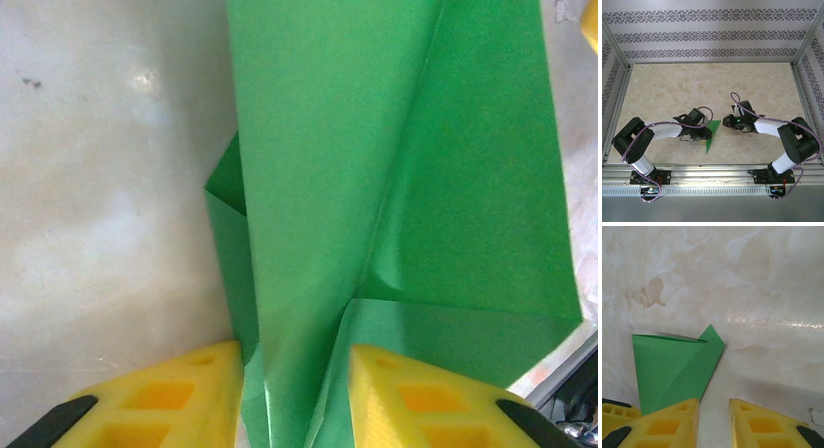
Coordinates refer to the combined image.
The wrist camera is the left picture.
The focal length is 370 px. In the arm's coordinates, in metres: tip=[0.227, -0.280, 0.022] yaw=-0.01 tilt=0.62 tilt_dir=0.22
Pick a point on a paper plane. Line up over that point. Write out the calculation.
Paper plane: pixel (374, 186)
Going straight down, the gripper lands at: (296, 361)
Error right in the picture ≈ 0.019 m
Error up in the picture ≈ 0.044 m
Picture right, in the arm's axes = (cos(yaw), sin(yaw)) = (cos(-0.01), sin(-0.01)) = (1.000, -0.010)
Picture up, in the arm's axes = (-sin(yaw), cos(yaw)) = (0.010, 1.000)
Move = error right × picture right + error up × picture up = 0.019 × (1.000, -0.010) + 0.044 × (0.010, 1.000) = (0.019, 0.044) m
New position = tip + move = (0.227, -0.280) + (0.019, 0.044) = (0.246, -0.236) m
Length of the move = √(0.019² + 0.044²) = 0.048 m
Lined up before the move (within 0.02 m)? 0.048 ≥ 0.02, so no
